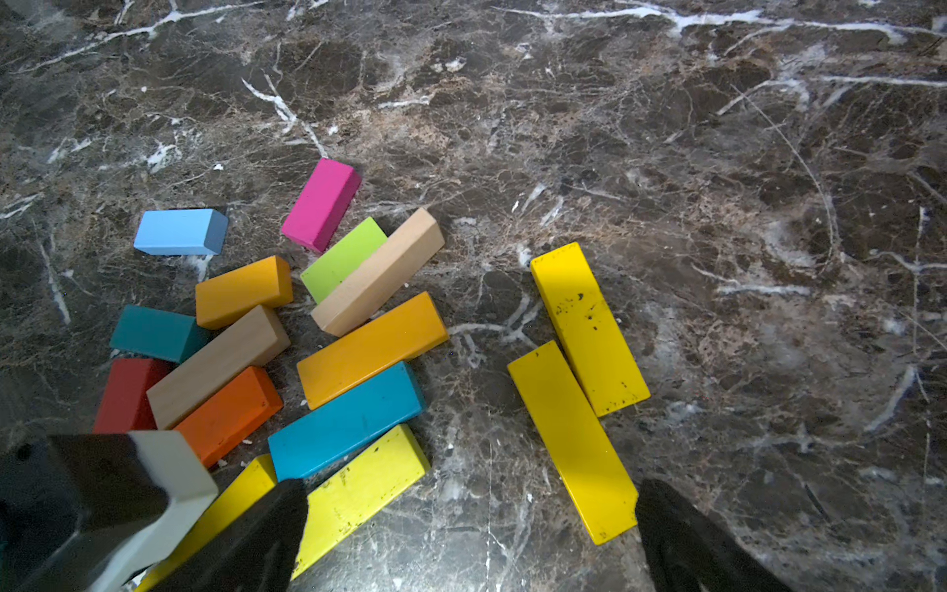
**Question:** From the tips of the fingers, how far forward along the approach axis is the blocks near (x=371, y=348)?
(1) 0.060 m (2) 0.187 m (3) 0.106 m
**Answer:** 3

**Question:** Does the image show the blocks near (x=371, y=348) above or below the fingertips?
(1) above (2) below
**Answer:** 1

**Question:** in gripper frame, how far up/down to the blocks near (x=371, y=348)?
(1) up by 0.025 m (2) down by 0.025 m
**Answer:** 2

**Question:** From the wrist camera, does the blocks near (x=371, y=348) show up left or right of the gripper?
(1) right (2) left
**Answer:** 2

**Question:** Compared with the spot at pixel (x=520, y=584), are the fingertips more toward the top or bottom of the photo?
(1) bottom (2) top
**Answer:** 2

